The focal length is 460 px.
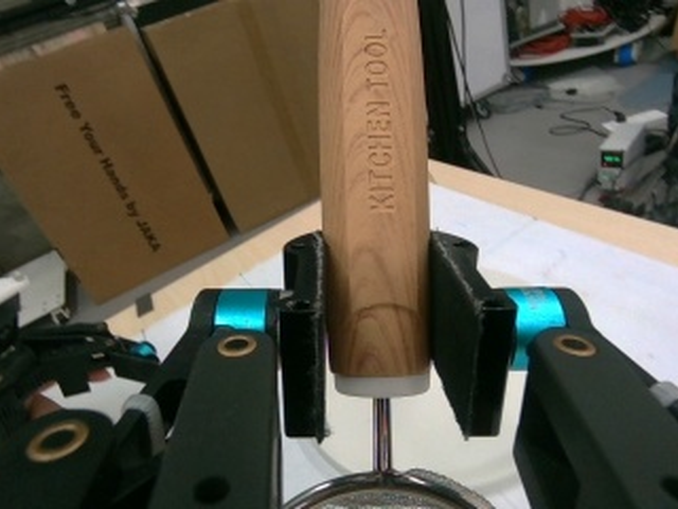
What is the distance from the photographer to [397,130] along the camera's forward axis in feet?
0.352

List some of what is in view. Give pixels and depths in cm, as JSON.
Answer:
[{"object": "cardboard boxes", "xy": [90, 160], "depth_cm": 171.7}, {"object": "wooden handle", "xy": [373, 191], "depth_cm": 10.3}]

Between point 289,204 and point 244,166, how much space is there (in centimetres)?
28.3

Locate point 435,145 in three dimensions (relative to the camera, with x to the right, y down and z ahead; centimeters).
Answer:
(32.1, -36.5, 154.4)

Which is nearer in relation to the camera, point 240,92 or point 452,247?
point 452,247

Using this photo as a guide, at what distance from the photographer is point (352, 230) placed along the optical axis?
102 mm

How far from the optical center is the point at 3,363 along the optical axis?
0.291 metres

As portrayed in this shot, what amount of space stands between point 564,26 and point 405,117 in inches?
118.70

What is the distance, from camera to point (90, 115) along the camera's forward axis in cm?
166.1

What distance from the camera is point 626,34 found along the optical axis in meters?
2.452

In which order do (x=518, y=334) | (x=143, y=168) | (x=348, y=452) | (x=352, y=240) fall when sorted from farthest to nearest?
(x=143, y=168) > (x=348, y=452) > (x=352, y=240) > (x=518, y=334)

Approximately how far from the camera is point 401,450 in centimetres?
28.7

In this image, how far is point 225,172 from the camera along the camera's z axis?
77.80 inches

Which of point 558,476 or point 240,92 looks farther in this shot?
point 240,92

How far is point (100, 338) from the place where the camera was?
1.052 feet

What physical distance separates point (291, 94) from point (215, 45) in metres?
0.359

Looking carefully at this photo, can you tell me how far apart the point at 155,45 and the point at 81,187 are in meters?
0.606

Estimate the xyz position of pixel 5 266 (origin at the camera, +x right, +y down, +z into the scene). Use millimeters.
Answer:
(-1854, 64, 2497)
